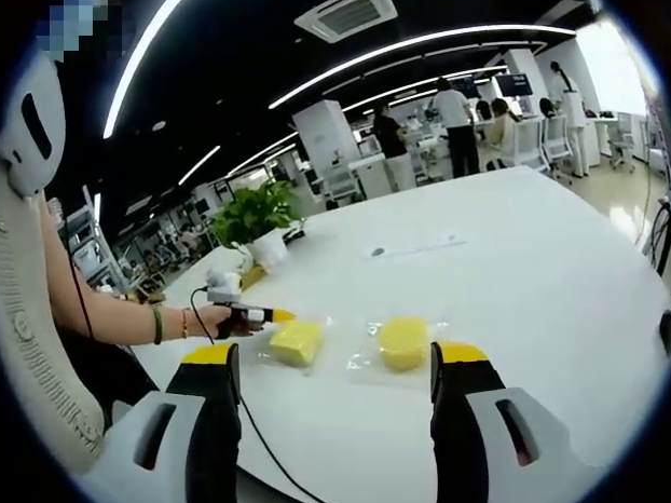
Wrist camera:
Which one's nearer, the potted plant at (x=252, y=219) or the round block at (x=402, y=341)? The round block
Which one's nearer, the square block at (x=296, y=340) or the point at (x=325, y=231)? The square block at (x=296, y=340)
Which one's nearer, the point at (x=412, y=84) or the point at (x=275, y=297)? The point at (x=275, y=297)
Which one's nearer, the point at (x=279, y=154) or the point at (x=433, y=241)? The point at (x=433, y=241)
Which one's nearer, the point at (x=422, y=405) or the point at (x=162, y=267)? The point at (x=422, y=405)
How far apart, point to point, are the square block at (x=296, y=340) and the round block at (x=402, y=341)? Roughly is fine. 19 cm
